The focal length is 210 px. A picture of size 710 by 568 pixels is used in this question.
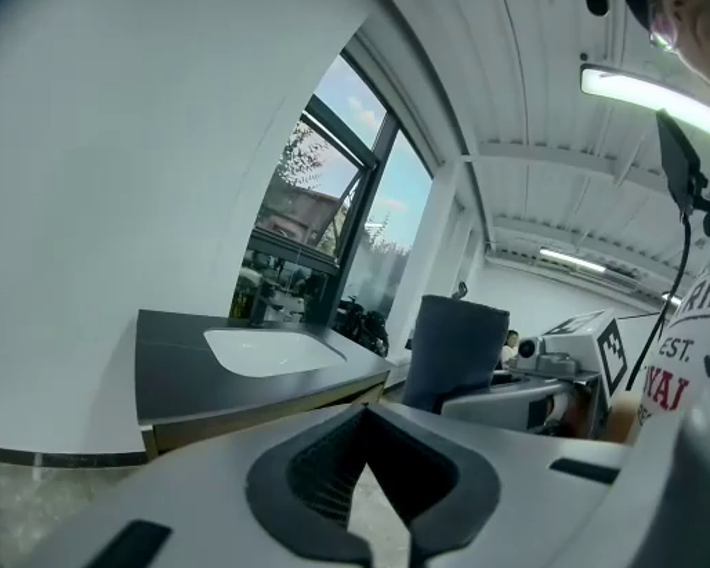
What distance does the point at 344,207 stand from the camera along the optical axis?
1511mm

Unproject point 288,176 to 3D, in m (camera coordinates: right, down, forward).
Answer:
(-0.388, -0.628, 1.130)

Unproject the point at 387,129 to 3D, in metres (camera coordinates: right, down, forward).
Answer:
(0.258, -1.305, 1.545)

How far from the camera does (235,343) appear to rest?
1.939 ft

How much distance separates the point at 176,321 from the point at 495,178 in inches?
131.21

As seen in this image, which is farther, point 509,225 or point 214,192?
point 509,225

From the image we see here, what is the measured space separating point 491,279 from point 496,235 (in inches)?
33.92

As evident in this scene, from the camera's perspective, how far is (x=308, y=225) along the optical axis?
4.331 feet

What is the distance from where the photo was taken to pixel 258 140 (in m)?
0.670

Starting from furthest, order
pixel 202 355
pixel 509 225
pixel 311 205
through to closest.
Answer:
pixel 509 225
pixel 311 205
pixel 202 355

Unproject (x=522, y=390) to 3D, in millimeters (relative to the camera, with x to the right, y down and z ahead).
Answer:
(112, 69, 105)

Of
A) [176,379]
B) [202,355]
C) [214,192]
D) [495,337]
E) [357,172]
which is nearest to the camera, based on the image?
[495,337]

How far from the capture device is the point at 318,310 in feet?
5.184

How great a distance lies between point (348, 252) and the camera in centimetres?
150.9

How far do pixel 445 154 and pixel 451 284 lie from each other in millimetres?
1639

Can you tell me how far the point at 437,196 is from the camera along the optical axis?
2.082m

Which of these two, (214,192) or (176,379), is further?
(214,192)

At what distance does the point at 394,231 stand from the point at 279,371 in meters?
1.807

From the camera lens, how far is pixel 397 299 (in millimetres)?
2112

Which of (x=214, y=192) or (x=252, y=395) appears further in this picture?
(x=214, y=192)

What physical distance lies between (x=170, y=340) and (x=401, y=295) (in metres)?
1.922

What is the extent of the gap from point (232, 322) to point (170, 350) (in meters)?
0.317

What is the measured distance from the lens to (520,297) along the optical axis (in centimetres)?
327.1
